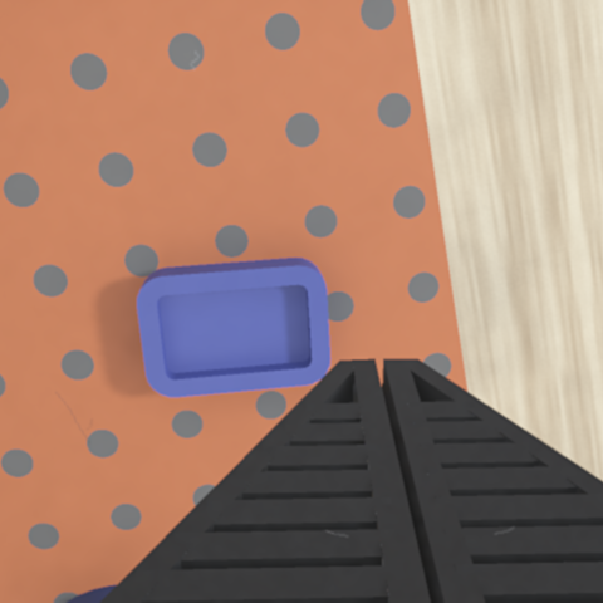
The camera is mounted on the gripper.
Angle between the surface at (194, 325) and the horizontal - 0°
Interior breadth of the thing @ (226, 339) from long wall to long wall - 3.7 centimetres
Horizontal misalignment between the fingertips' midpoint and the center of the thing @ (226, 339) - 5.9 centimetres
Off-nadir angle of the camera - 17°
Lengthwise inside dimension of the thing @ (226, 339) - 6.2 centimetres
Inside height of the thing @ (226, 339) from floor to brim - 0.8 centimetres
